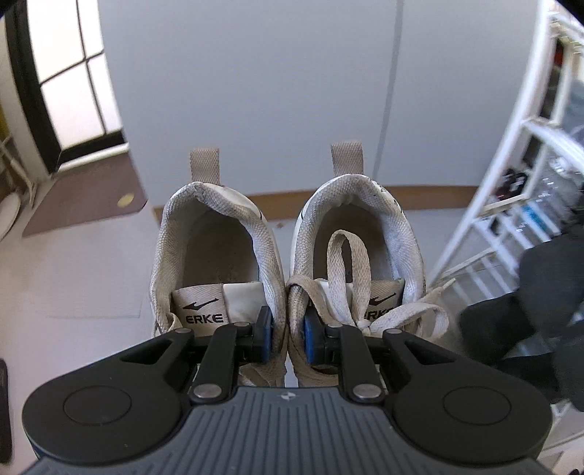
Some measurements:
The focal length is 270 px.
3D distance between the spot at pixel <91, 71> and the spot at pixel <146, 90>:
679mm
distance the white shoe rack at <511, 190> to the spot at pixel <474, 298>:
284mm
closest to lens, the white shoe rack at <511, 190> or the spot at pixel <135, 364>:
the spot at pixel <135, 364>
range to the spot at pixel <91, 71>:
616mm
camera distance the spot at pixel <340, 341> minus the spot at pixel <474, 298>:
-376mm
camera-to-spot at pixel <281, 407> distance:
52mm
